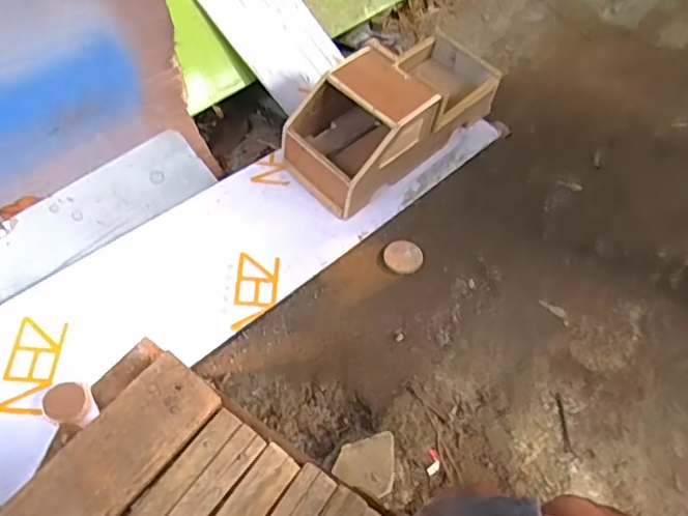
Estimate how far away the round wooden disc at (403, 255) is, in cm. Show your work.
Opposite edges: (382, 257), (423, 257)
Real size ≈ 6.7 cm
Size in pixels = 423 - 382 = 41 px
Focal length ≈ 600 px
Distance = focal length × real size / size in pixels = 600 × 6.7 / 41 = 98.0 cm
